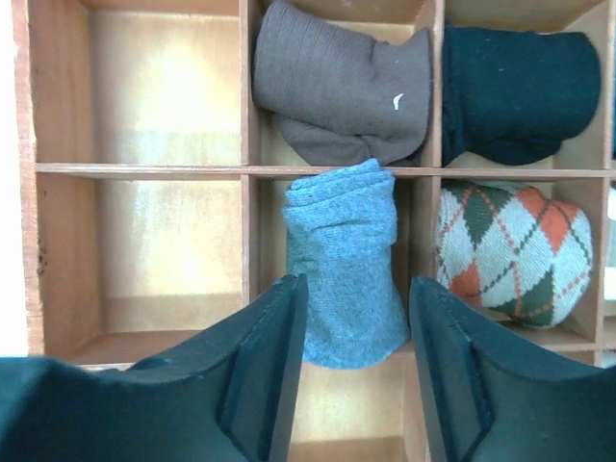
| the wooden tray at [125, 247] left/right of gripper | Left |
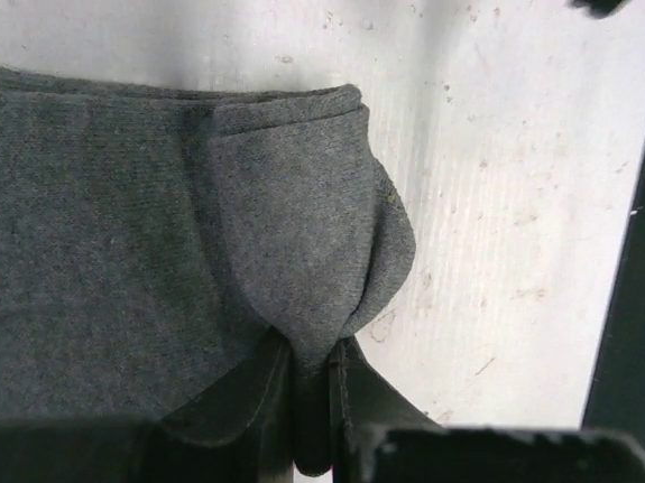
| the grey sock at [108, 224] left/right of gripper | Left |
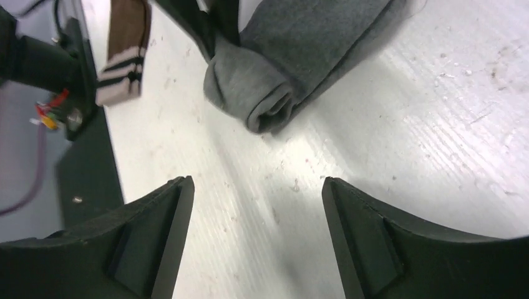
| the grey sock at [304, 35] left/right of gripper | Right |
